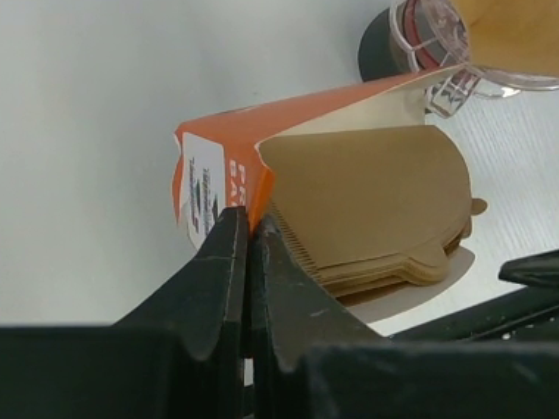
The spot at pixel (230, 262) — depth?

10.7 cm

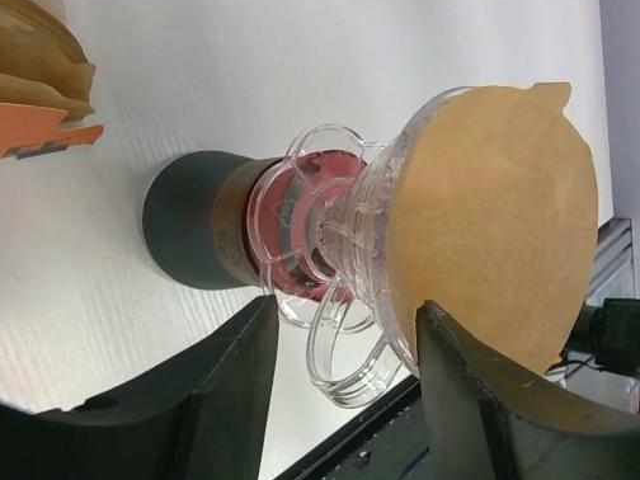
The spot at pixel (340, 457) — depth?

42.3 cm

